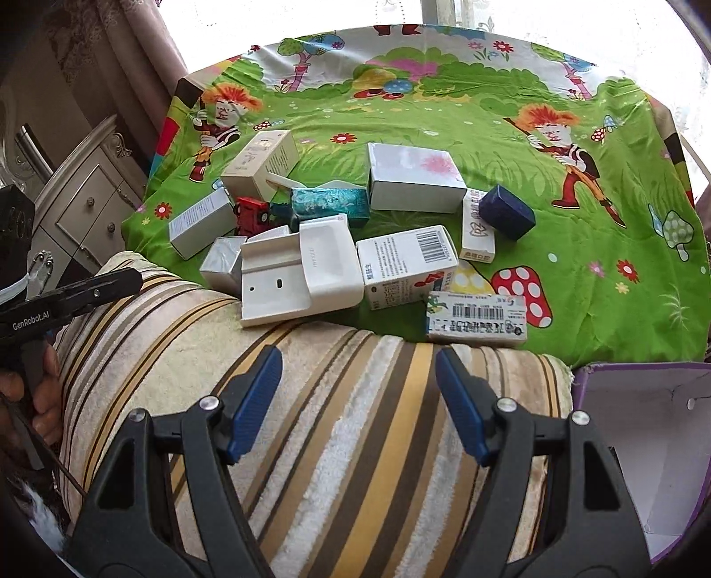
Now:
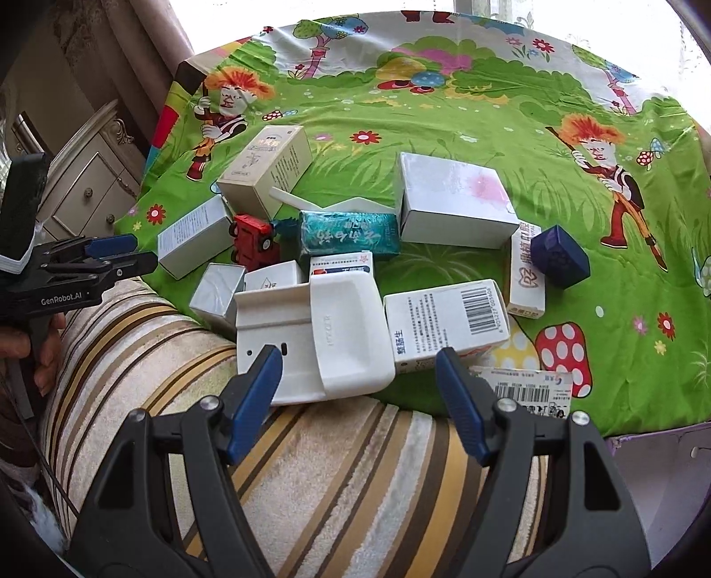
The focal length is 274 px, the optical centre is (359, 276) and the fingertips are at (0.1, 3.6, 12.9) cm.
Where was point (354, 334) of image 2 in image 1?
[332, 259]
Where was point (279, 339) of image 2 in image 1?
[276, 276]
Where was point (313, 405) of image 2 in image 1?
[302, 323]
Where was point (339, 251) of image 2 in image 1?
[321, 215]
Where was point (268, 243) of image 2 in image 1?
[265, 217]
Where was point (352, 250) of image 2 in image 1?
[331, 214]
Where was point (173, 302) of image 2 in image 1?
[181, 275]
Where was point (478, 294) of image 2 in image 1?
[430, 235]
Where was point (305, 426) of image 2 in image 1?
[296, 335]
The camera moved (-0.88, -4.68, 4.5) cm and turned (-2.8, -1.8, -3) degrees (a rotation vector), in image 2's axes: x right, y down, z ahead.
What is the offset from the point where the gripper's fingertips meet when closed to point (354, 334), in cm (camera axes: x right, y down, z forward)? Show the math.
In image 1: (332, 259)
Lens distortion: small
Corrected for the turn = (332, 259) rotated by (2.8, 1.8, 3) degrees = (342, 244)
Disparity in y = 244 - 334 = -90 px
Pixels from centre = 244 - 276 = -32 px
Depth = (focal length · move down - pixels from centre · move ahead) / disparity = (274 · (-4.68) - (-32) · 4.5) / (-90) = (-1282.32 - (-144)) / (-90) = -1138.32 / (-90) = 12.6 cm
Right of the camera = (x - centre x) · depth / focal length = (354 - 359) · 12.6 / 274 = -0.2 cm
Down from the camera = (y - centre y) · depth / focal length = (334 - 276) · 12.6 / 274 = 2.7 cm
From the fingertips = (right, down, depth) - fingertips = (-0.2, 2.7, 12.6) - (0.1, 3.6, 12.9) = (-0.3, -0.9, -0.3) cm
Between the fingers? yes
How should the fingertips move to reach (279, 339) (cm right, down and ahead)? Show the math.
In image 1: (276, 276)
Lens distortion: small
Corrected for the turn = (276, 276) rotated by (2.8, 1.8, 3) degrees = (286, 259)
Disparity in y = 259 - 339 = -80 px
Pixels from centre = 259 - 276 = -17 px
Depth = (focal length · move down - pixels from centre · move ahead) / disparity = (274 · (-4.68) - (-17) · 4.5) / (-80) = (-1282.32 - (-76.5)) / (-80) = -1205.82 / (-80) = 15.1 cm
Right of the camera ≈ -4.6 cm
Down from the camera ≈ 3.6 cm
From the fingertips = (right, down, depth) - fingertips = (-4.6, 3.6, 15.1) - (0.1, 3.6, 12.9) = (-4.7, 0.0, 2.2) cm
Between the fingers? no
